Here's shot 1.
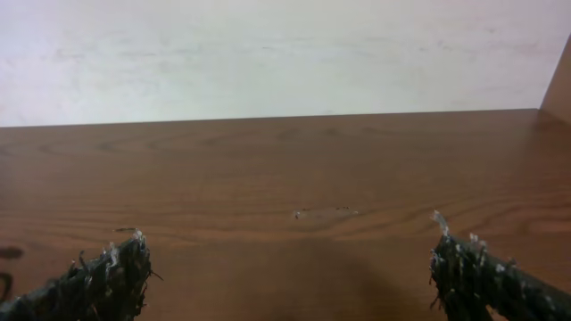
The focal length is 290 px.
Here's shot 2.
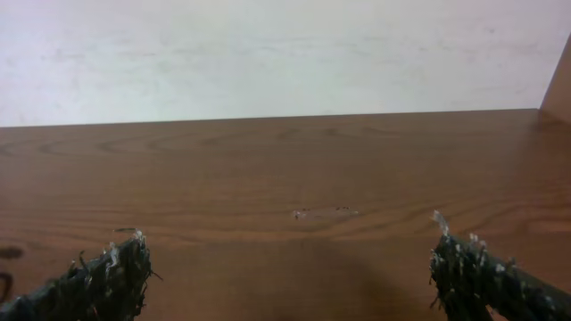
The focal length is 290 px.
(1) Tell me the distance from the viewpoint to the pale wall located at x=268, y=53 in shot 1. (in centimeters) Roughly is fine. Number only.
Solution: 56
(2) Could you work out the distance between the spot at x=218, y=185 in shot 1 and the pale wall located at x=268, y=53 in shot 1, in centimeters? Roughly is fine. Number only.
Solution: 29
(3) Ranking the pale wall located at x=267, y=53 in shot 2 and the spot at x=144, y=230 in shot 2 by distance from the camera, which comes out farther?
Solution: pale wall located at x=267, y=53 in shot 2
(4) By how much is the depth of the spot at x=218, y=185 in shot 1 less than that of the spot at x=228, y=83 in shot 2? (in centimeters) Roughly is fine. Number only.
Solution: 17
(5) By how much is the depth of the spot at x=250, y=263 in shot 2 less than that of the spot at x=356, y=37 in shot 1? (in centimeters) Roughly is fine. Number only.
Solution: 25
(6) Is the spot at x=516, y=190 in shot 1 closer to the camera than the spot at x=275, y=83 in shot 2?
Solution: yes
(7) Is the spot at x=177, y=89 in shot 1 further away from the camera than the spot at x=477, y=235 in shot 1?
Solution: yes
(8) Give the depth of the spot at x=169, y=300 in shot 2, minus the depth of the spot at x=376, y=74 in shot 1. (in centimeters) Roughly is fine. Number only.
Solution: -32
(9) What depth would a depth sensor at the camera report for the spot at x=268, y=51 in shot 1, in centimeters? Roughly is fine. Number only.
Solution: 55
